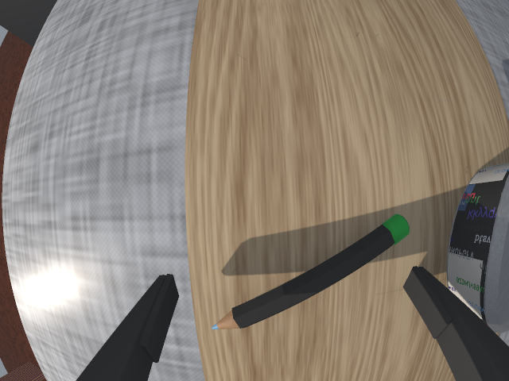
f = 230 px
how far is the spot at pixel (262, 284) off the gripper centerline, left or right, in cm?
The lateral move that lines the hand up with the spot at pixel (262, 284) is 1.5 cm to the left.
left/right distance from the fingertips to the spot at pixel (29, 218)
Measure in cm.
Laterally, the spot at pixel (29, 218) lies away from the gripper tips by 17.3 cm to the left.
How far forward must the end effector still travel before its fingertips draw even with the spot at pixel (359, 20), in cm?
Only counting the approach direction, the spot at pixel (359, 20) is forward of the fingertip plane by 6.2 cm.
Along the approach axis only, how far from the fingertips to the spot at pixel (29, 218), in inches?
The forward offset of the spot at pixel (29, 218) from the gripper's fingertips along the gripper's axis is 1.1 in.
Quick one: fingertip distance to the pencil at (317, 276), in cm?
The separation between the fingertips and the pencil at (317, 276) measures 0.7 cm.
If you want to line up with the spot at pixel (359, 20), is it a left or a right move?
Measured against the claw, the spot at pixel (359, 20) lies right.
